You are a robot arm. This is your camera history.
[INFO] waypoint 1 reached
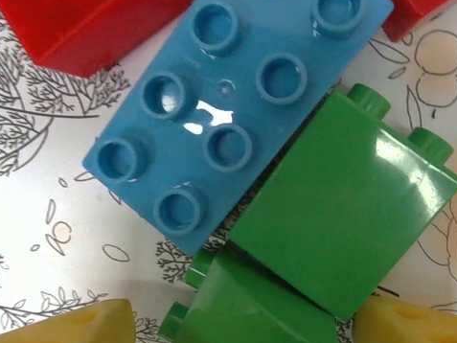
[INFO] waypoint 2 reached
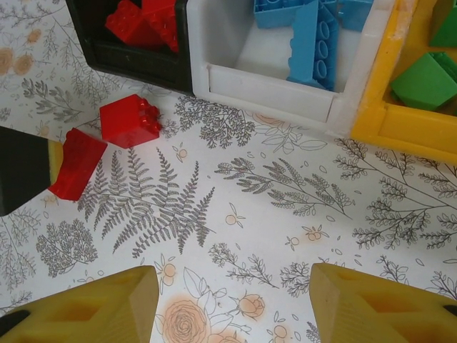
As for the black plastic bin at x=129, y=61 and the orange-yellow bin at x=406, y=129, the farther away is the black plastic bin.
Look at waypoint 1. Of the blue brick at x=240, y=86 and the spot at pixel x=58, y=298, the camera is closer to the blue brick at x=240, y=86.
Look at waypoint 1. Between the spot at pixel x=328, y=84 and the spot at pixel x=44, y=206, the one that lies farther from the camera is the spot at pixel x=44, y=206.
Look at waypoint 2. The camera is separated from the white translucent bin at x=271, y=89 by 7.4 in.
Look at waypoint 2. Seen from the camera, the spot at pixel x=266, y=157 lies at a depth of 8.9 in.
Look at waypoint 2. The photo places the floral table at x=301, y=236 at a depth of 8.1 in.
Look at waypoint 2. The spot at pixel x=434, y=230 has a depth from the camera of 7.2 in.
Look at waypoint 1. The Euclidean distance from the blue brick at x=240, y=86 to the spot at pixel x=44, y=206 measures 2.7 in.
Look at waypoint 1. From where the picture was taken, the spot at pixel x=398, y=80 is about 3.3 in away.
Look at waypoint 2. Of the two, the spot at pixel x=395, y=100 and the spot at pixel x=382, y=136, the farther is the spot at pixel x=395, y=100.
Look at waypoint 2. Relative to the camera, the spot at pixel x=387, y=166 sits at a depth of 7.8 in.
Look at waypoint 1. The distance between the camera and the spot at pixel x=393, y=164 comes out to 2.9 in.
